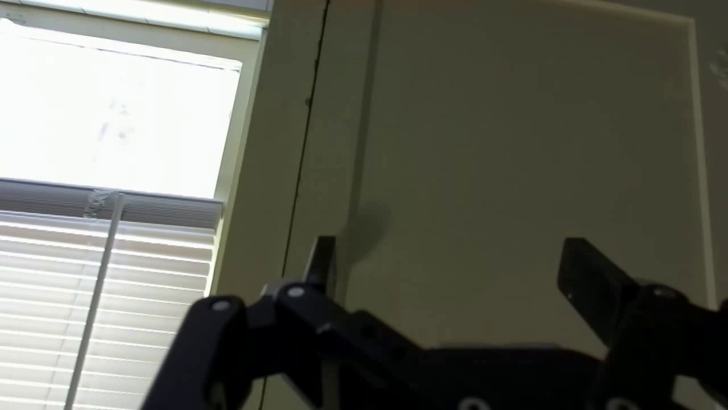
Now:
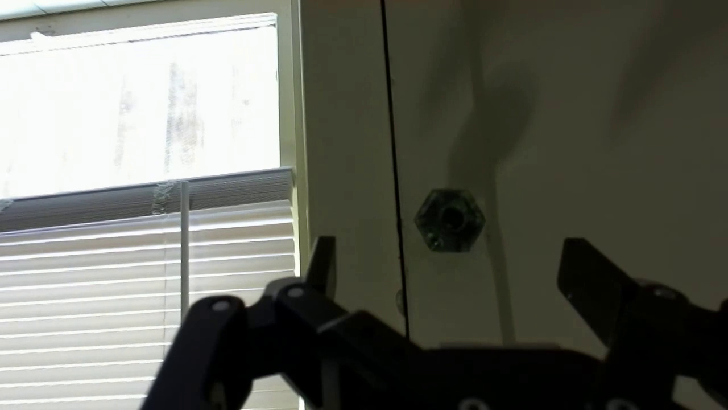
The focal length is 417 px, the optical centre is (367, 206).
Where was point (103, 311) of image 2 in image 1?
[9, 296]
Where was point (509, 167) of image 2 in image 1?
[358, 267]
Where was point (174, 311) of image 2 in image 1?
[82, 309]
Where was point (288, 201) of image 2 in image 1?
[212, 230]
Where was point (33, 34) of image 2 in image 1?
[2, 19]
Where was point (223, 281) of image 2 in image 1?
[135, 289]
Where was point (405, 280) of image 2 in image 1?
hidden
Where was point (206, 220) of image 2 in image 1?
[134, 232]
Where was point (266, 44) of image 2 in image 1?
[226, 85]
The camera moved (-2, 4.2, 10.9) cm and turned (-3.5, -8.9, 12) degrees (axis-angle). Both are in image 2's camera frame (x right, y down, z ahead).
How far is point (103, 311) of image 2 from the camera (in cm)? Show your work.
Same point in image 1: (9, 296)
Lens distortion: small
Without the rotation = (9, 296) rotated by (3.5, 8.9, -12) degrees = (133, 319)
Disparity in x = 133 - 103 = 30 px
Pixels from centre = 133 - 367 = -234 px
Depth = (focal length * move right - pixels from centre * move ahead) / disparity = (417 * (-2) - (-234) * 10.9) / 30 = (-834 - (-2550.6)) / 30 = 1716.6 / 30 = 57.2 cm
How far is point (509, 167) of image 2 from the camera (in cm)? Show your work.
Same point in image 1: (358, 267)
Lens distortion: small
Without the rotation = (358, 267) rotated by (3.5, 8.9, -12) degrees = (433, 236)
Disparity in x = 433 - 509 = -76 px
Pixels from centre = 433 - 367 = 66 px
Depth = (focal length * move right - pixels from centre * move ahead) / disparity = (417 * (-2) - 66 * 10.9) / (-76) = (-834 - 719.4) / (-76) = -1553.4 / (-76) = 20.4 cm
